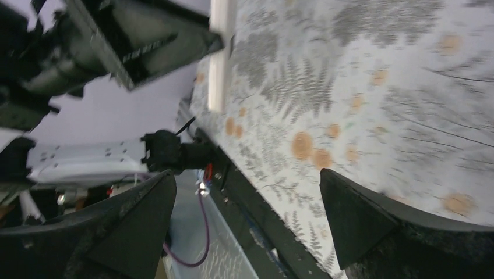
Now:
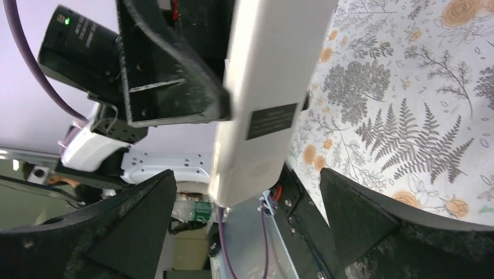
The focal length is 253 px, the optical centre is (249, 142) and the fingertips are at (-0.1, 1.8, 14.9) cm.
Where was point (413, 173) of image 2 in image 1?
[303, 114]
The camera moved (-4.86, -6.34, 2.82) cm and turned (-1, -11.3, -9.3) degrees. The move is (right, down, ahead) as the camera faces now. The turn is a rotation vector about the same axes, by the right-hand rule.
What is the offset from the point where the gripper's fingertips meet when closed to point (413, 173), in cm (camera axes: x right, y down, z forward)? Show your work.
In image 1: (303, 114)
Lens distortion: small
Without the rotation = (303, 114) rotated by (1, 11.3, 9.3) degrees = (363, 121)
Parallax in y = 121 − 173 = -52 px
Pixels from centre = 121 − 142 = -21 px
Depth = (focal length × move down − pixels from centre × move ahead) / parallax = (253 × (-6.34) − (-21) × 2.82) / (-52) = (-1604.02 − (-59.22)) / (-52) = -1544.8 / (-52) = 29.7 cm
Right of the camera ≈ 19.5 cm
Down from the camera ≈ 3.7 cm
From the fingertips = (right, down, depth) − fingertips = (19.5, 3.7, 29.7) − (-0.1, 1.8, 14.9) = (19.6, 1.9, 14.8) cm
Between the fingers? no
